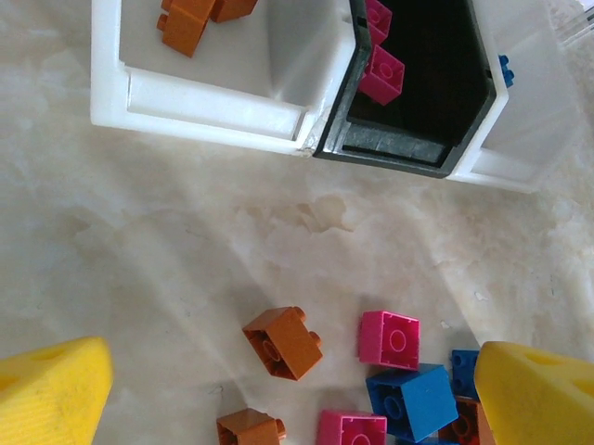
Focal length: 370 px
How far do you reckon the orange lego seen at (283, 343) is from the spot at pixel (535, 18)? Approx. 37.3 cm.
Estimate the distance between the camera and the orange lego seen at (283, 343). Approx. 17.9 cm.
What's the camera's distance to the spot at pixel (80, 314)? Approx. 16.9 cm.
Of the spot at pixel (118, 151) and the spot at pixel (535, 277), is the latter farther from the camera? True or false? True.
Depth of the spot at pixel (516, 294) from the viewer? Approx. 33.0 cm.
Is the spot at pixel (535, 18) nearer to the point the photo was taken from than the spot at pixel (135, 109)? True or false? False.
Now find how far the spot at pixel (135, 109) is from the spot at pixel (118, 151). Approx. 3.6 cm.
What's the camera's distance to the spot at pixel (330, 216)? Approx. 25.3 cm.
